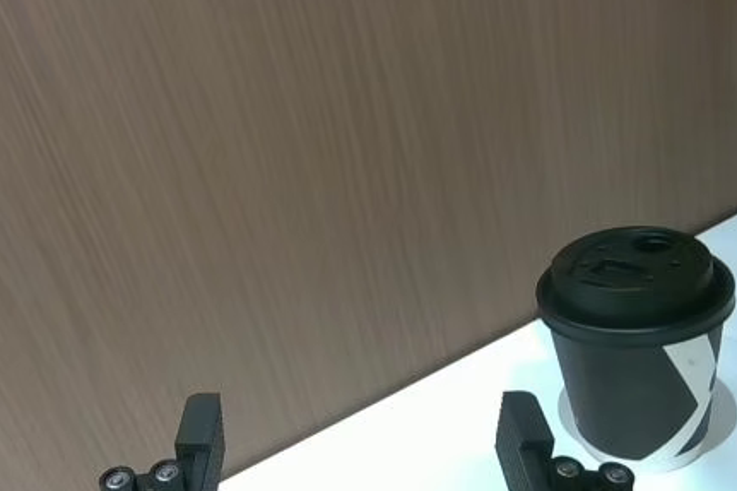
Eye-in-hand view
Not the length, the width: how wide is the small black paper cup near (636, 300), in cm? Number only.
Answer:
7.8
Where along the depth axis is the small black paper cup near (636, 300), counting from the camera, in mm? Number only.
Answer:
294
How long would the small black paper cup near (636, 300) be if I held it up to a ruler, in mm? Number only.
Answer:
119
